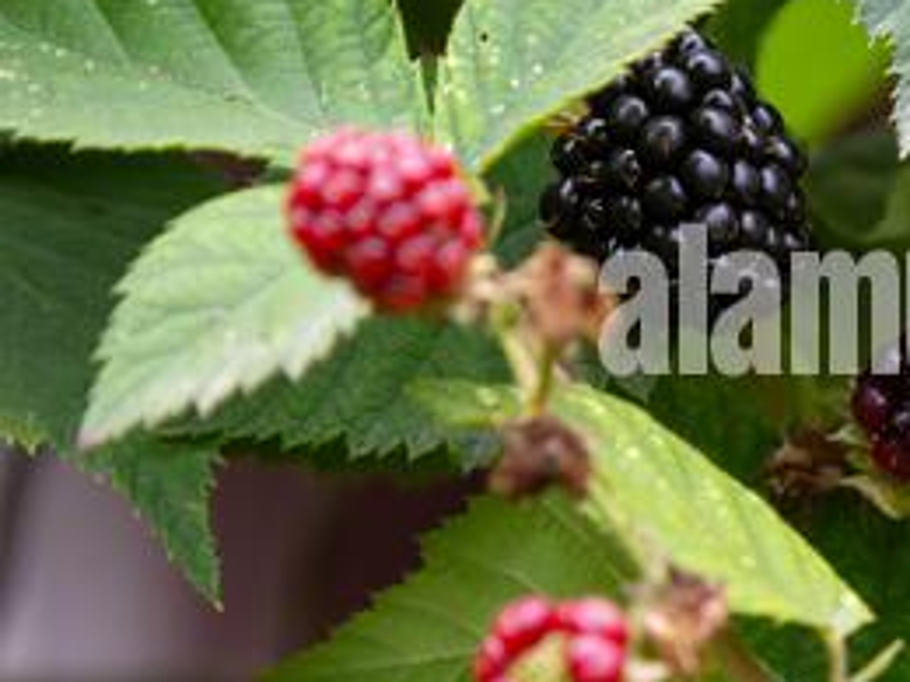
the ripe black blackberry at pixel (677,162) grasp width (cm):
2
depth to the ripe black blackberry at pixel (677,162) (cm):
35
larger camera distance the green leaf at pixel (432,680) or the small red berry at pixel (386,215):
green leaf
